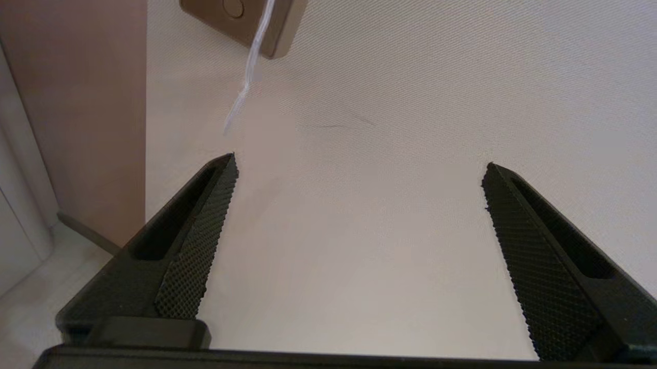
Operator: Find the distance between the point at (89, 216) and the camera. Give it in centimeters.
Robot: 83.6 centimeters
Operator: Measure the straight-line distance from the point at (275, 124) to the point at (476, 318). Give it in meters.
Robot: 0.305 meters
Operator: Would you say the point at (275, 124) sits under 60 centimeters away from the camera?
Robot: yes
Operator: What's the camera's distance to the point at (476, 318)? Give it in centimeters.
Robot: 36.8 centimeters
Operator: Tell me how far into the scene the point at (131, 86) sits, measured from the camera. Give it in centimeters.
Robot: 44.9 centimeters
